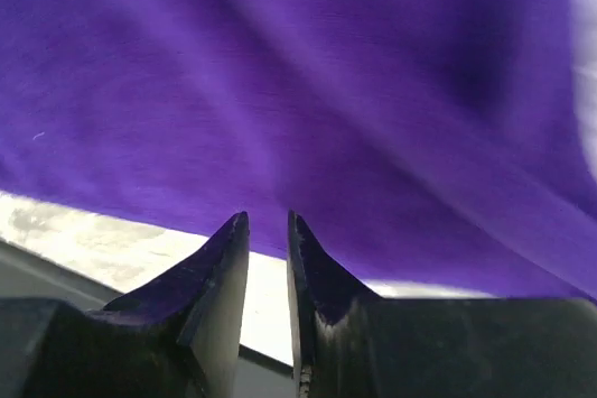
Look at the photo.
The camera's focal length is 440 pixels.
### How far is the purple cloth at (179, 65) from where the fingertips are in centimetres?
Roughly 6.2 cm.

